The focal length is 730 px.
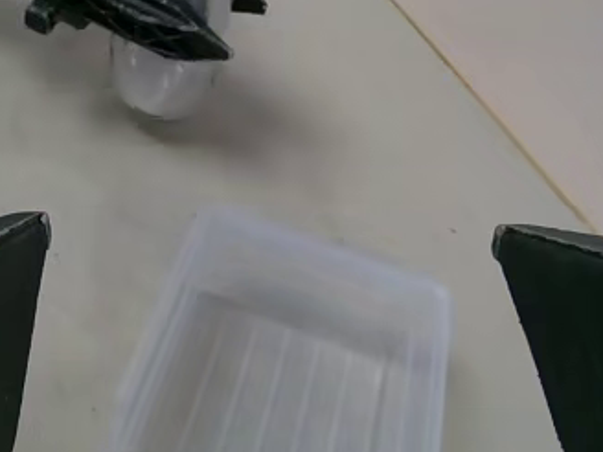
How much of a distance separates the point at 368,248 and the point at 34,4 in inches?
7.68

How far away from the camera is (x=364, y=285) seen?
1.107 feet

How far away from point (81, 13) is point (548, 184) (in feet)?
0.90

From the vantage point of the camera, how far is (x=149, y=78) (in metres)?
0.33

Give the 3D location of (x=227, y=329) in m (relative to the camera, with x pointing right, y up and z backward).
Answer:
(-0.032, -0.043, -0.308)

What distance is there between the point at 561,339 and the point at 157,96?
0.28m

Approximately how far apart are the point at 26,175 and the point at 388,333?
0.18 meters

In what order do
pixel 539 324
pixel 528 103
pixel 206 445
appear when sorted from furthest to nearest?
pixel 528 103
pixel 206 445
pixel 539 324

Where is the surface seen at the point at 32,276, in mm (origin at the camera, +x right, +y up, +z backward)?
(-35, -7, -93)

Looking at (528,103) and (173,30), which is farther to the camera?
(528,103)

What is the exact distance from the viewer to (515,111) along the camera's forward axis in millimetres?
468

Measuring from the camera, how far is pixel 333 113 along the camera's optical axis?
416 millimetres

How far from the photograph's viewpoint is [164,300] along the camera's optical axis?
30.8 cm

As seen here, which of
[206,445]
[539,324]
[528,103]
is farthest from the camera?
[528,103]

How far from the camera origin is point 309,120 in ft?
1.33

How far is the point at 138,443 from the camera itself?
266 millimetres

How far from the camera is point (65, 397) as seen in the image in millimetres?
267

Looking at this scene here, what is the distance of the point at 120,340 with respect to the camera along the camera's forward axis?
0.29m

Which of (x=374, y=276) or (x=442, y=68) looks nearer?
(x=374, y=276)

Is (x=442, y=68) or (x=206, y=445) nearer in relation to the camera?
(x=206, y=445)

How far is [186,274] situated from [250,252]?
33 mm

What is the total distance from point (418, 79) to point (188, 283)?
223 millimetres

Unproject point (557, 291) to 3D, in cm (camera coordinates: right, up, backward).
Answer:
(3.1, -0.8, -9.3)
